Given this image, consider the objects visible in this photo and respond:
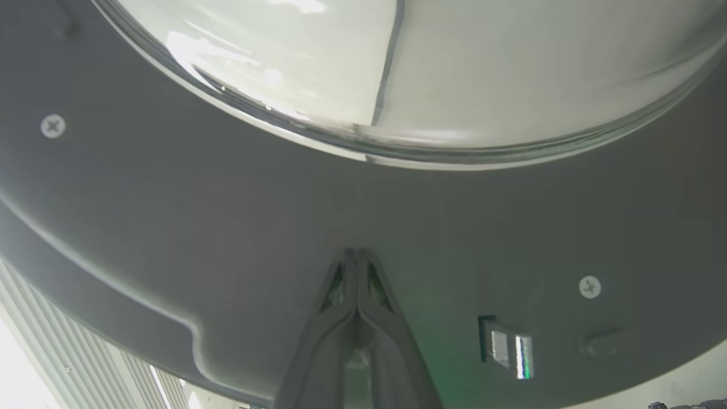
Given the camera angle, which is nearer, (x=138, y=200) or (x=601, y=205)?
(x=138, y=200)

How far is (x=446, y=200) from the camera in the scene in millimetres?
132

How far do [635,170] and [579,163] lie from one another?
0.02 metres

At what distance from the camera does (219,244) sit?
0.382ft

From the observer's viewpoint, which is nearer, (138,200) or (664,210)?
(138,200)

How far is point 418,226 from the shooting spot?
0.417 feet

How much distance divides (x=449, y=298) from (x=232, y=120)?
10.1 centimetres

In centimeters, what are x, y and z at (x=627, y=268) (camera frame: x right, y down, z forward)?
(9.5, 2.3, 12.9)

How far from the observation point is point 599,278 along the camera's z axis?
12.7 cm

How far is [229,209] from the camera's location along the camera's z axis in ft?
0.39

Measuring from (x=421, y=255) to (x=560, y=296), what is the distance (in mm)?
50

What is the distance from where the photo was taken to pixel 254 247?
0.12 m

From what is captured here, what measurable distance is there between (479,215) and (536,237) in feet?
0.07

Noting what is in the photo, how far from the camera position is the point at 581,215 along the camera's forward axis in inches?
5.23

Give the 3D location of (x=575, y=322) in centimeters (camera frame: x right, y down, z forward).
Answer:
(7.4, 4.1, 12.4)

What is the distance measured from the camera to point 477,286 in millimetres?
120

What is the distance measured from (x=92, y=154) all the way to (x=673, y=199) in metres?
0.21

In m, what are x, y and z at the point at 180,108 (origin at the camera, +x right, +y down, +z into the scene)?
(-0.068, -0.036, 0.126)

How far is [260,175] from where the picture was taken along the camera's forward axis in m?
0.13

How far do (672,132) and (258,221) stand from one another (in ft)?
0.54

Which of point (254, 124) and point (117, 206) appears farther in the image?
point (254, 124)
